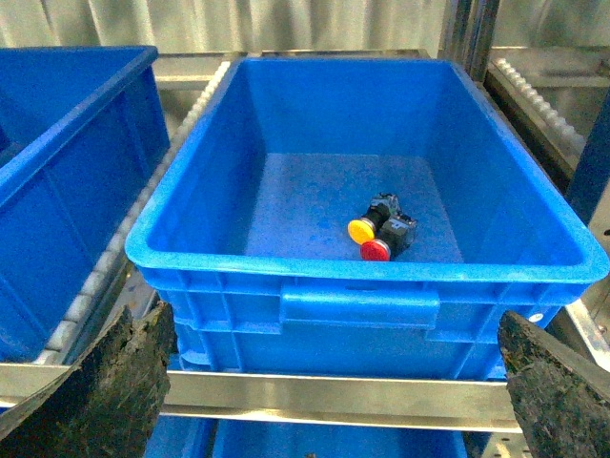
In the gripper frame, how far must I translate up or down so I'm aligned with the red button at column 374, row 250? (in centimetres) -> 17.5 cm down.
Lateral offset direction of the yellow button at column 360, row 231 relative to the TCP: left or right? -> Right.
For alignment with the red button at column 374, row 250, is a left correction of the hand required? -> No.
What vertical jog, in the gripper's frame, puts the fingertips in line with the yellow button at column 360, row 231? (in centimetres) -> 16.7 cm down.
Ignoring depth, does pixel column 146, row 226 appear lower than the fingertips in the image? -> No.
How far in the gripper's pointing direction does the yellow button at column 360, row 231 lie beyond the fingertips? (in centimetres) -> 34.0 cm.
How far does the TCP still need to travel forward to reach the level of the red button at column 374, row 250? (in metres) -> 0.309 m.
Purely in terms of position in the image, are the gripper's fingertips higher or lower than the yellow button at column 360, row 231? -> Lower.
